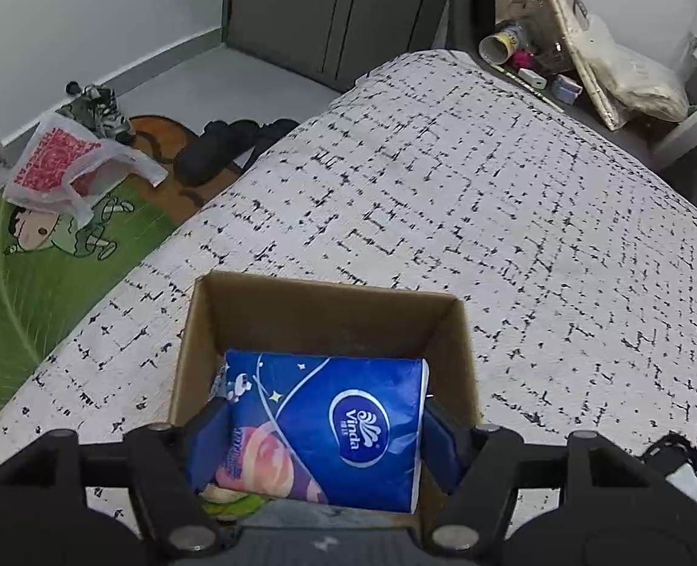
The actual distance between pixel [554, 9] and pixel [101, 59] is close to 1.19 m.
As for pixel [554, 9] and pixel [310, 8], the farther away is pixel [310, 8].
Pixel [603, 37] appears at a camera distance of 0.71 m.
